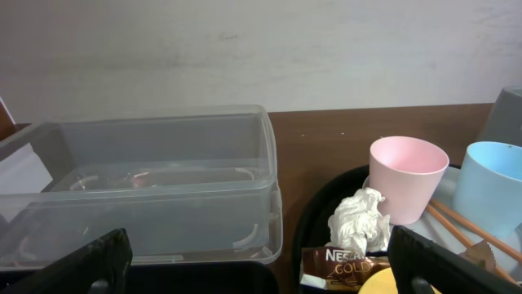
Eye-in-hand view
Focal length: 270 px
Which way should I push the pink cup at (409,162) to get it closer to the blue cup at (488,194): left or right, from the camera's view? Right.
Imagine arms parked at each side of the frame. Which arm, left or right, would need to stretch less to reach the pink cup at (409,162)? Right.
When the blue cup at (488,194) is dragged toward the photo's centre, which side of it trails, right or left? Right.
